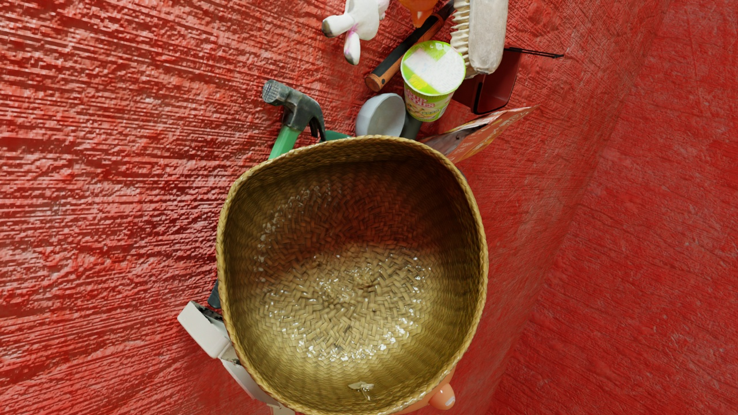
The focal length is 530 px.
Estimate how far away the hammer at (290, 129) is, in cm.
72.6
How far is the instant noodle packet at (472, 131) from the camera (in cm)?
96.5
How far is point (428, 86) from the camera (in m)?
0.797
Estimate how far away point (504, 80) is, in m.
0.895
